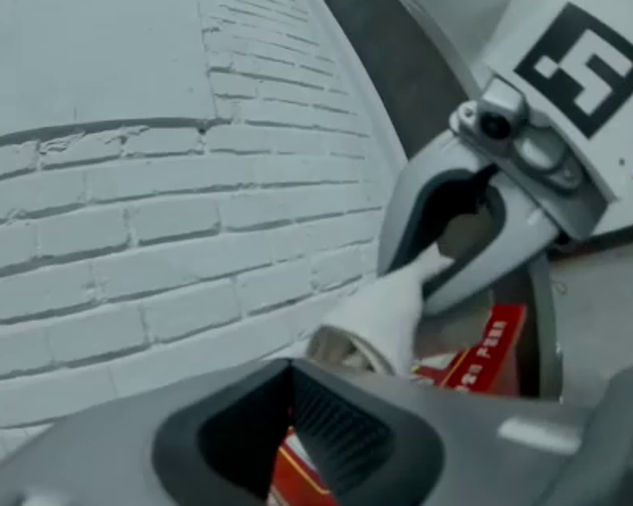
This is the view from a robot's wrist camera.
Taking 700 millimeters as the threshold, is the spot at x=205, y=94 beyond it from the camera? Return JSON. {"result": false}
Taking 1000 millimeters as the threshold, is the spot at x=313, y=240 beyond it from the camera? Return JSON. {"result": false}
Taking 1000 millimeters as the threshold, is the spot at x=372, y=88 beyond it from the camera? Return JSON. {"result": false}
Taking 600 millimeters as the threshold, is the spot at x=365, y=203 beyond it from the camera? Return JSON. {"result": false}
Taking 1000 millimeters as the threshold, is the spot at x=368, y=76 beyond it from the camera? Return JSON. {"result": false}
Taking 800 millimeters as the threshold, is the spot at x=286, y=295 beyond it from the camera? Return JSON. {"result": false}
